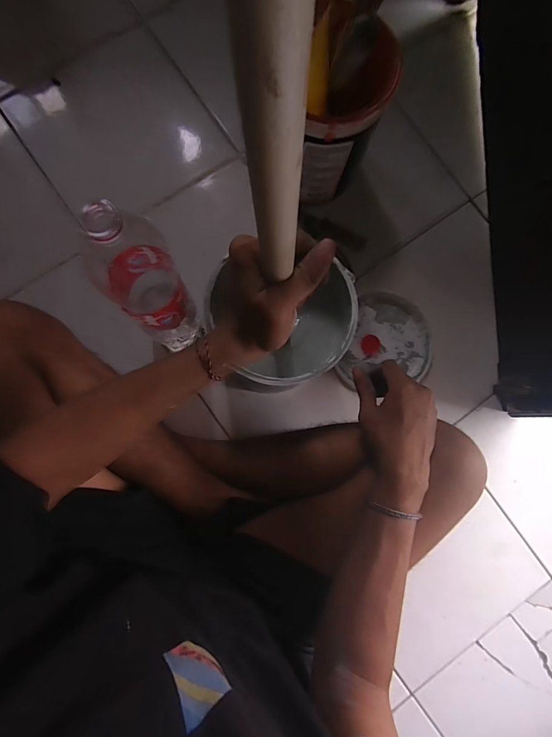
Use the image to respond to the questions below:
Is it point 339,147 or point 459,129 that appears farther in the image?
point 459,129

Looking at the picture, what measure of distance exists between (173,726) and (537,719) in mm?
677

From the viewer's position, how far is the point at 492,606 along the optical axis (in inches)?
21.89

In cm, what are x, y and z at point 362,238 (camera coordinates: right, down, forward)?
(14.7, -21.9, 63.1)

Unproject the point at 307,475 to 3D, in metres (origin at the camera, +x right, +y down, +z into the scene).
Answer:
(0.040, 0.138, 0.441)

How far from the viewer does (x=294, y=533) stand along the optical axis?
1.400 feet

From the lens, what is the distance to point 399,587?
35.3 cm

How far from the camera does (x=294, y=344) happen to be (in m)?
0.467

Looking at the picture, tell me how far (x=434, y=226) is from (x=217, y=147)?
0.404m

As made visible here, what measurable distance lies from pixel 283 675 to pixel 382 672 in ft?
0.344

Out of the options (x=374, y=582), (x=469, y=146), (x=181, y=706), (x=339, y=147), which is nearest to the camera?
(x=181, y=706)

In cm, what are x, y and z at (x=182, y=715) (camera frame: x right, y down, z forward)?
(-5.9, 21.8, 20.5)

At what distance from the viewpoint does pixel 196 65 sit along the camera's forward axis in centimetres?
68.2

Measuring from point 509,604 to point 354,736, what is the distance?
0.436 meters

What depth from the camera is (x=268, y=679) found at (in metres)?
0.287

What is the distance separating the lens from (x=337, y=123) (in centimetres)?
45.9

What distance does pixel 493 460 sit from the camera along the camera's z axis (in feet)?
1.934

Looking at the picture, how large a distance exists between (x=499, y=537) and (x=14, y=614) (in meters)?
0.654

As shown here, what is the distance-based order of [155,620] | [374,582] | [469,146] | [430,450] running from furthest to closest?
[469,146] → [430,450] → [374,582] → [155,620]

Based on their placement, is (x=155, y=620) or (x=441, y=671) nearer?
(x=155, y=620)

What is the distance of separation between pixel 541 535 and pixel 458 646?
22.6cm

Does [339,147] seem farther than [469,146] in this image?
No

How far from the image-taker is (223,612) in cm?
34.5
